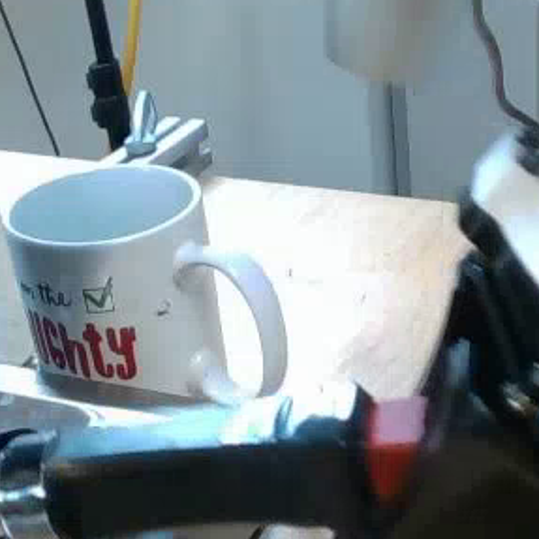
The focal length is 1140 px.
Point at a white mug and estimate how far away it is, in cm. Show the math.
Location: (113, 256)
Edges: (28, 318), (256, 263)
Span in pixels = sqrt((256 - 28)^2 + (318 - 263)^2) = 235 px
Physical span ≈ 9.9 cm
Depth = focal length * physical span / span in pixels = 1140 * 9.9 / 235 = 48.0 cm
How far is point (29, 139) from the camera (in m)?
1.468
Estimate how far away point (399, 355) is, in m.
0.533
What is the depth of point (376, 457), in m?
0.230
